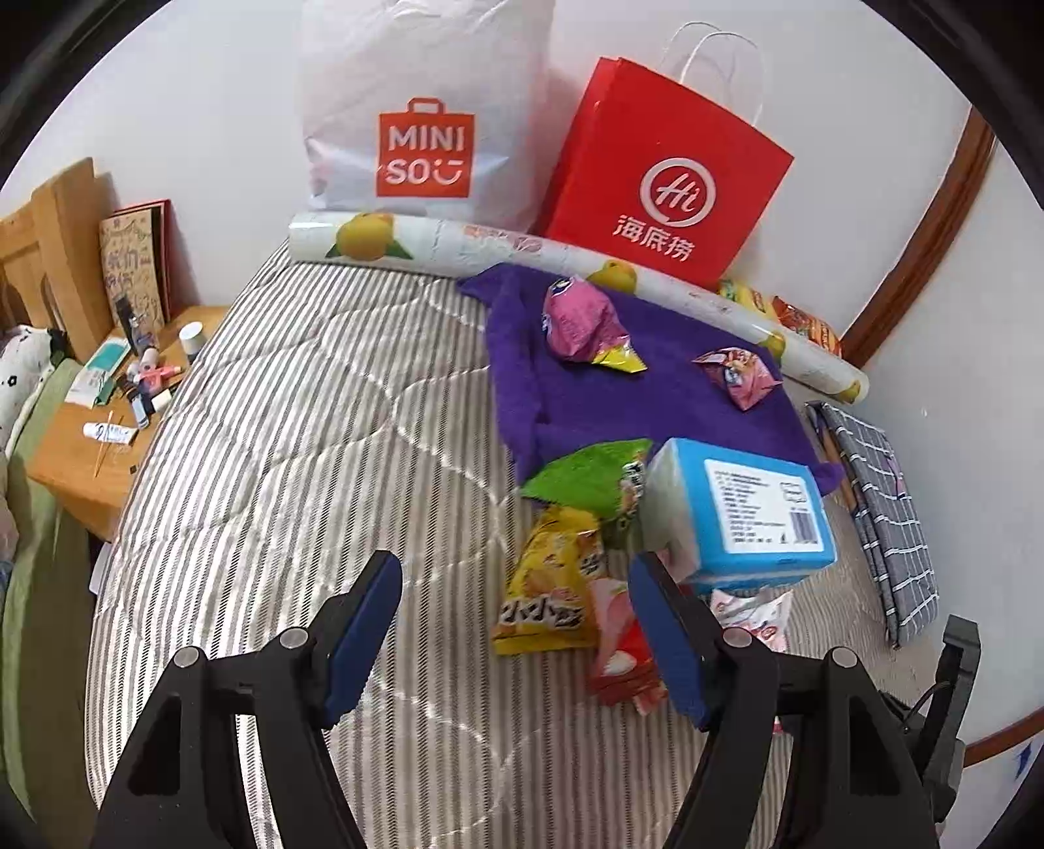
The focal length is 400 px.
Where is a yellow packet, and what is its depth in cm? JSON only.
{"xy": [545, 611], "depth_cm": 19.2}
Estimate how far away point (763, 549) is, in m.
0.210
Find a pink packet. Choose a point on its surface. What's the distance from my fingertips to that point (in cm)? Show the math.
Where the fingertips would meet: pixel (515, 558), depth ≈ 13.1 cm
Pink packet: pixel (581, 325), depth ≈ 29.5 cm
Forward = object depth - fingertip depth = 29.5 - 13.1 = 16.4 cm
Right of the fingertips ≈ 5.1 cm
Down from the fingertips ≈ -13.3 cm
Total distance = sqrt(forward^2 + right^2 + down^2) = sqrt(16.4^2 + 5.1^2 + (-13.3)^2) = 21.7 cm
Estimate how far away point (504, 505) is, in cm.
24.9
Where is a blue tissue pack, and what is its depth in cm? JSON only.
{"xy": [737, 520], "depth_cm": 21.5}
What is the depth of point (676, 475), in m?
0.231
